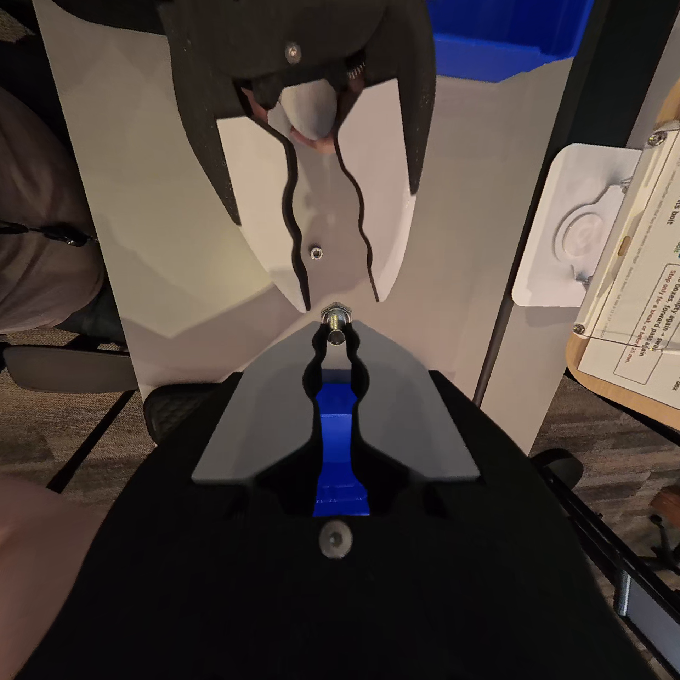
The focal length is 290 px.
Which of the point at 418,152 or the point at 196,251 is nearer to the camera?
the point at 418,152

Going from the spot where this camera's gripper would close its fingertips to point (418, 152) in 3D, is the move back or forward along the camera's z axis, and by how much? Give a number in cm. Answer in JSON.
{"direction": "back", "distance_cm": 2.8}

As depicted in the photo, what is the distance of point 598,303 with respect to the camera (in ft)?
1.071

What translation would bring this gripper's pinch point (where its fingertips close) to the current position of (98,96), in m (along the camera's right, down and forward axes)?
(-0.254, -0.250, 0.156)

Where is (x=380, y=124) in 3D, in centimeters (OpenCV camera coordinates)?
(1.6, -8.5, 11.3)

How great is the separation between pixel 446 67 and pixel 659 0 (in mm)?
279

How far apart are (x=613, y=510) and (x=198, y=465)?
321.7 cm

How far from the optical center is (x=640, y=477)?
2028mm

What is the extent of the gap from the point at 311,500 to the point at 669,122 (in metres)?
0.631

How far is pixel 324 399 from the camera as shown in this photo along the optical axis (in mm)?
432

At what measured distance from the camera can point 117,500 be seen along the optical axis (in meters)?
0.060

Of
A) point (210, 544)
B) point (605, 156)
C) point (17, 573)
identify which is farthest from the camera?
point (605, 156)

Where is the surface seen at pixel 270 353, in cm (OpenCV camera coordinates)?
(-2.6, 0.5, 10.6)

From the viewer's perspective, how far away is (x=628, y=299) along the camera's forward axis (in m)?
0.308

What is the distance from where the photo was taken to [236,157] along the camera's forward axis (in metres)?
0.120

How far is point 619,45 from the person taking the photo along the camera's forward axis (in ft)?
1.132

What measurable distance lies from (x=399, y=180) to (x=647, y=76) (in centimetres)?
51.3

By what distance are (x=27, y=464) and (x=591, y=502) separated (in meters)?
3.364

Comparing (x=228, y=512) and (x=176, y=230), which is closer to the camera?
(x=228, y=512)

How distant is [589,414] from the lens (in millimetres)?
1676

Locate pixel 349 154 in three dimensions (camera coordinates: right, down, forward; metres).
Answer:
(0.004, -0.077, 0.119)

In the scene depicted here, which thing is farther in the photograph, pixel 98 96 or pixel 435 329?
pixel 435 329

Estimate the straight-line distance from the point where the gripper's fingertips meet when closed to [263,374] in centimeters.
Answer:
5.9

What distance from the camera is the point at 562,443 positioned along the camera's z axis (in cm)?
174.8

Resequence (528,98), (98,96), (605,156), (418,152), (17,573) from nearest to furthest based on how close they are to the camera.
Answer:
(418,152) < (17,573) < (98,96) < (528,98) < (605,156)

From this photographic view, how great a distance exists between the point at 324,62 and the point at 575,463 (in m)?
2.300

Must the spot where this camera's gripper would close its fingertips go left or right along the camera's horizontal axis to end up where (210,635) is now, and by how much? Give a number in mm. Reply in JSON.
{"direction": "left", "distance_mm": 17}
